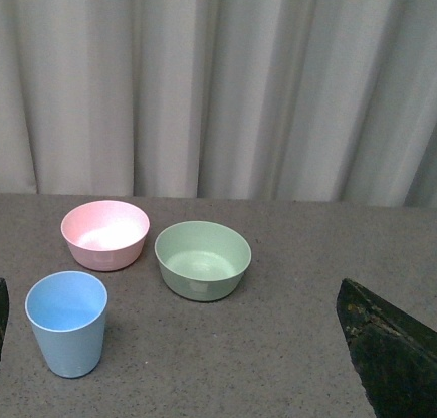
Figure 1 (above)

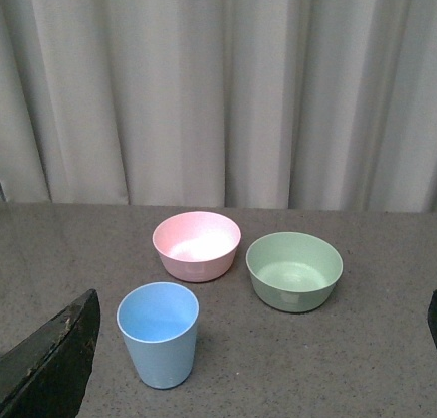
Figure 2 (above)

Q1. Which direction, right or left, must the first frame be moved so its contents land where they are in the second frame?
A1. right

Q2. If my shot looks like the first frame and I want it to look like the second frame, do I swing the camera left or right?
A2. left

